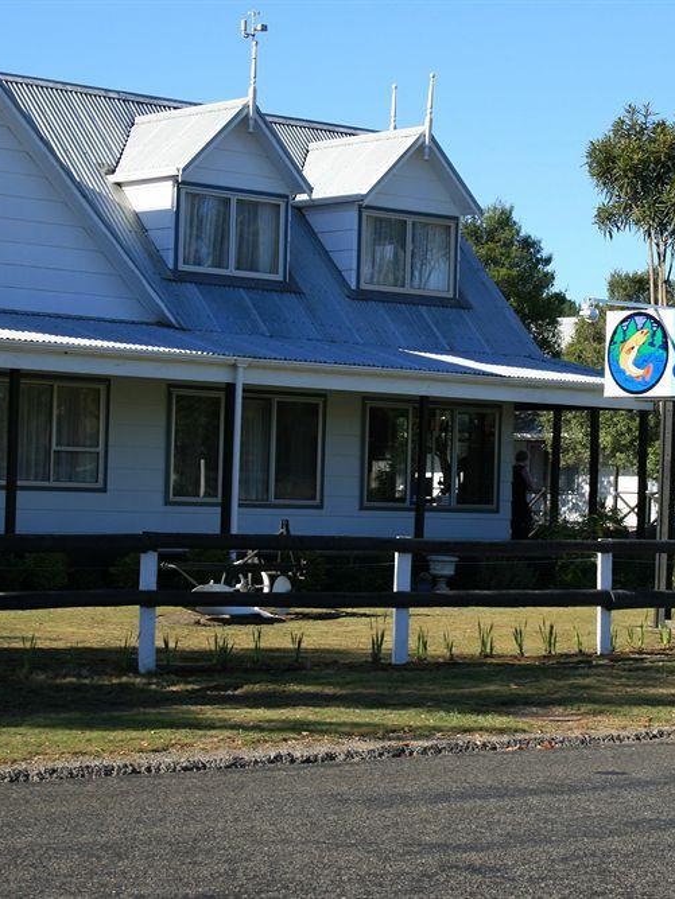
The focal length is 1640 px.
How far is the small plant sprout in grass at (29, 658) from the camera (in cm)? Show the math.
Opposite edges: (30, 635), (28, 676)
True size ≈ 34.5 cm
Size in the image = √((30 - 28)² + (676 - 635)²) = 41 px
Depth = focal length · true size / size in the image = 1640 · 34.5 / 41 = 1380.0 cm
